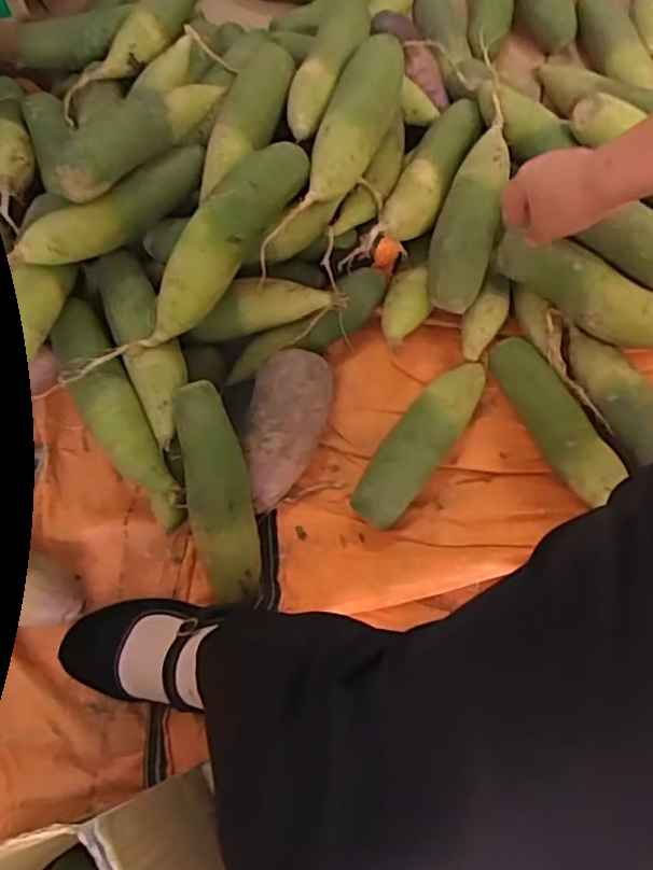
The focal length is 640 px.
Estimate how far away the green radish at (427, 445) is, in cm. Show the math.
Opposite edges: (479, 362), (362, 519)
Physical span ≈ 19.2 cm
Span in pixels = √((479 - 362)² + (519 - 362)²) = 196 px
Distance = focal length · physical span / span in pixels = 640 · 19.2 / 196 = 62.7 cm
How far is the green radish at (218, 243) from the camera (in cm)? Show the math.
Opposite edges: (293, 143), (146, 343)
Physical span ≈ 23.1 cm
Span in pixels = √((293 - 146)² + (343 - 143)²) = 248 px
Distance = focal length · physical span / span in pixels = 640 · 23.1 / 248 = 59.6 cm
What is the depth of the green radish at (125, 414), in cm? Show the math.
Opposite edges: (62, 310), (169, 532)
Physical span ≈ 23.7 cm
Span in pixels = √((169 - 62)² + (532 - 310)²) = 246 px
Distance = focal length · physical span / span in pixels = 640 · 23.7 / 246 = 61.7 cm
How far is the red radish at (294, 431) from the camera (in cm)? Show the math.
Opposite edges: (302, 349), (261, 513)
Physical span ≈ 16.4 cm
Span in pixels = √((302 - 261)² + (513 - 349)²) = 169 px
Distance = focal length · physical span / span in pixels = 640 · 16.4 / 169 = 62.1 cm
